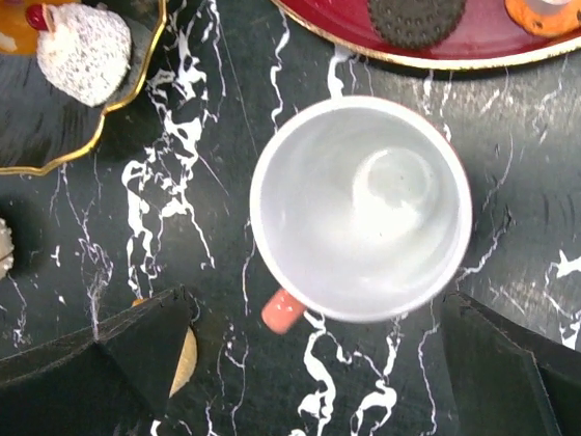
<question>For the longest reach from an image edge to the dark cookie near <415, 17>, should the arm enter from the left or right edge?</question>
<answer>left</answer>
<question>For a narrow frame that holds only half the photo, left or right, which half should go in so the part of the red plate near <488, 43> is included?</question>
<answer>right</answer>
